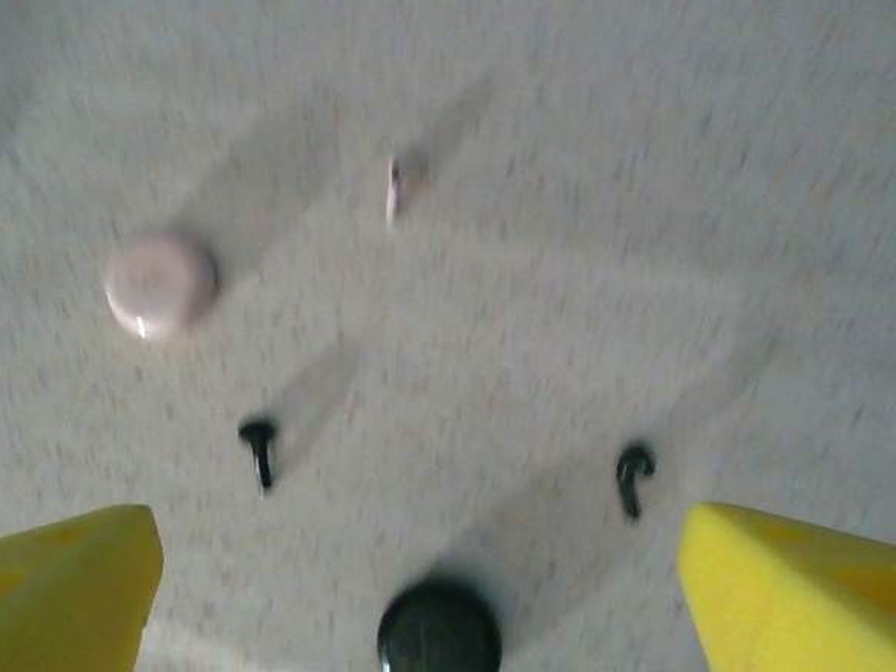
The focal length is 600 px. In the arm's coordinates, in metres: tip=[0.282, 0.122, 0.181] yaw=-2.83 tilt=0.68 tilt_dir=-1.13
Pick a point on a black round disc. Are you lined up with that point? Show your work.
Black round disc: at (438, 626)
Spot straight below the gripper: (458, 476)
Gap right in the image ≈ -0.009 m
Gap up in the image ≈ -0.058 m
Image right, in the arm's axes = (cos(yaw), sin(yaw)) = (cos(-2.83), sin(-2.83)) = (-0.952, -0.307)
Image up, in the arm's axes = (-sin(yaw), cos(yaw)) = (0.307, -0.952)
Move = gap right × image right + gap up × image up = -0.009 × (-0.952, -0.307) + (-0.058) × (0.307, -0.952) = (-0.009, 0.058) m
Goal = tip + move = (0.282, 0.122) + (-0.009, 0.058) = (0.273, 0.180) m
Length of the move = √((-0.009)² + 0.058²) = 0.059 m
Lined up (within 0.02 m)? 0.059 ≥ 0.02, so no
